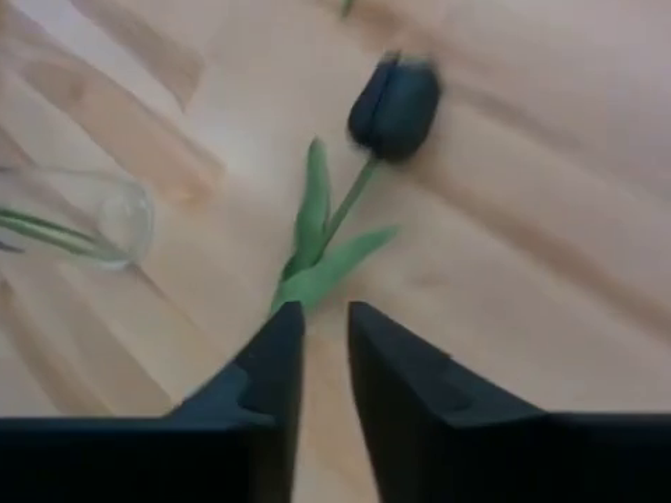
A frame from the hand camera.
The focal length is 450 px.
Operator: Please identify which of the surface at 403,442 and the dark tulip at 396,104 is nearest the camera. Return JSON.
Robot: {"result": "surface at 403,442"}
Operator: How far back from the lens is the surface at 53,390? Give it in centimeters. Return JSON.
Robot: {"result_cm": 30.2}
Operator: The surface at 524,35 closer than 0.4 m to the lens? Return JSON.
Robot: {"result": true}
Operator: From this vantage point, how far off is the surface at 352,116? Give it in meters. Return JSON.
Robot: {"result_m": 0.195}
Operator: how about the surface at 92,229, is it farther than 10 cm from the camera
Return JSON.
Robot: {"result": true}
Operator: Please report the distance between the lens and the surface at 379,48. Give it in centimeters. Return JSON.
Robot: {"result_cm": 22.5}
